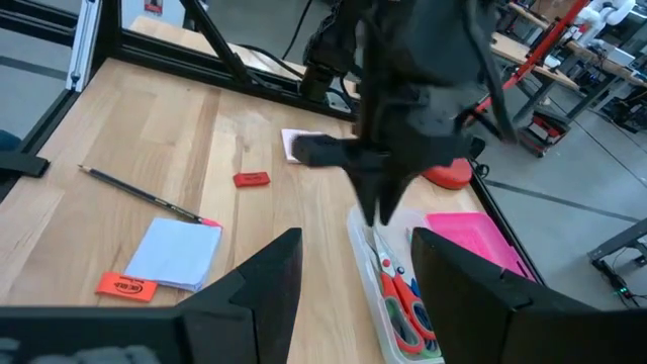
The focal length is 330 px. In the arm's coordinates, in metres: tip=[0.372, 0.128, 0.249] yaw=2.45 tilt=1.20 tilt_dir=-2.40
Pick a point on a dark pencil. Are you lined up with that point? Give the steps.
Dark pencil: pixel (142, 192)
Going straight down, the gripper lands: below the picture
Offset right in the picture ≈ -0.152 m
Offset up in the picture ≈ 0.204 m
Picture right, in the arm's axes = (cos(yaw), sin(yaw)) = (cos(2.45), sin(2.45)) = (-0.770, 0.638)
Picture up, in the arm's axes = (-sin(yaw), cos(yaw)) = (-0.638, -0.770)
Move = offset right * picture right + offset up * picture up = -0.152 * (-0.770, 0.638) + 0.204 * (-0.638, -0.770) = (-0.013, -0.254) m
New position = tip + move = (0.372, 0.128) + (-0.013, -0.254) = (0.359, -0.126) m
Length of the move = sqrt((-0.013)^2 + (-0.254)^2) = 0.254 m
Lined up (within 0.02 m)? 0.254 >= 0.02, so no
